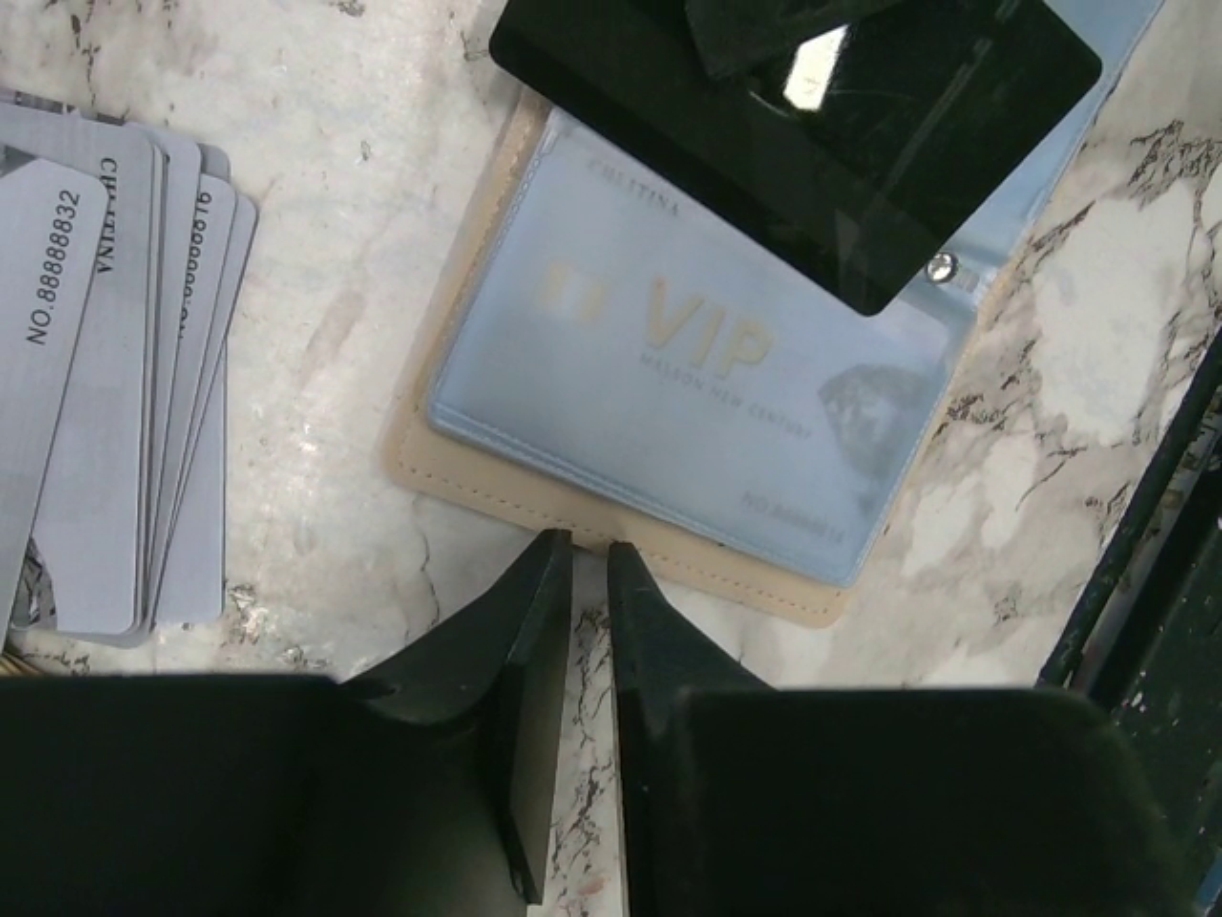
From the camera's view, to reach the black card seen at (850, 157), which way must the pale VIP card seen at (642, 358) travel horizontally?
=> Right.
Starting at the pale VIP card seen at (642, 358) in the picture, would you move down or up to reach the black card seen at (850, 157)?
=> Up.
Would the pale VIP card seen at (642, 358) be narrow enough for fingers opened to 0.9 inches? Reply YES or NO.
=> NO.
